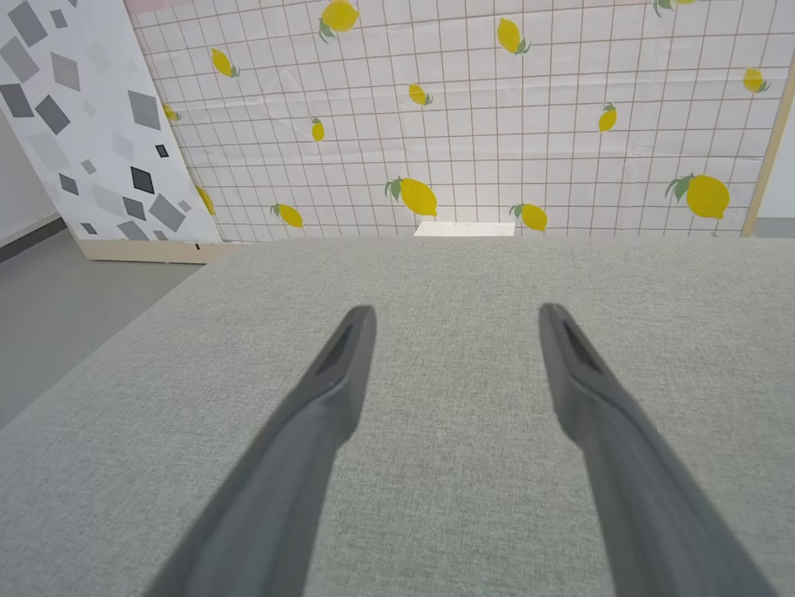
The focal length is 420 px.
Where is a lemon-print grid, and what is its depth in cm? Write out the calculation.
Position in the image: (503, 144)
Endpoints: (178, 121), (774, 117)
Size in the image = √((774 - 178)² + (121 - 117)²) = 596 px
Real size ≈ 124.1 cm
Distance = focal length · real size / size in the image = 420 · 124.1 / 596 = 87.5 cm
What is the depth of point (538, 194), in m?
0.891
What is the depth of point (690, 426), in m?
0.203
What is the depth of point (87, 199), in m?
1.180
